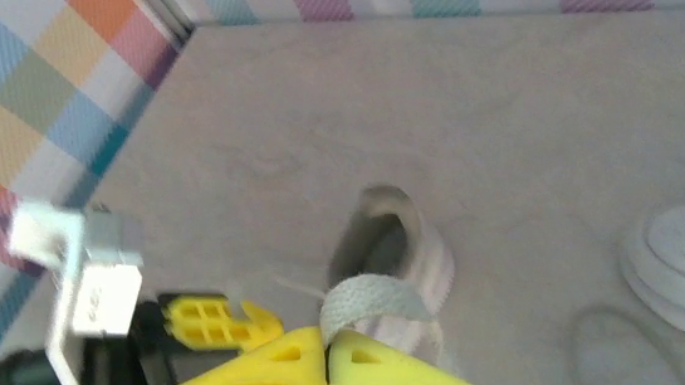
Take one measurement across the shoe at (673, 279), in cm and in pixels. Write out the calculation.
Real size ≈ 8.4 cm
Edges: (673, 208), (673, 325)
Size in the image = 325 - 208 = 117 px
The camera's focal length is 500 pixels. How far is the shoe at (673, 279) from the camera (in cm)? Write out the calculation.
Depth = focal length * real size / size in the image = 500 * 8.4 / 117 = 35.9 cm
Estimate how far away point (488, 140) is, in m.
0.500
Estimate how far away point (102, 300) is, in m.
0.207
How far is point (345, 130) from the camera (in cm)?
58.2
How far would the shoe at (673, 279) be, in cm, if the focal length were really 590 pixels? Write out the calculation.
Depth = focal length * real size / size in the image = 590 * 8.4 / 117 = 42.4 cm
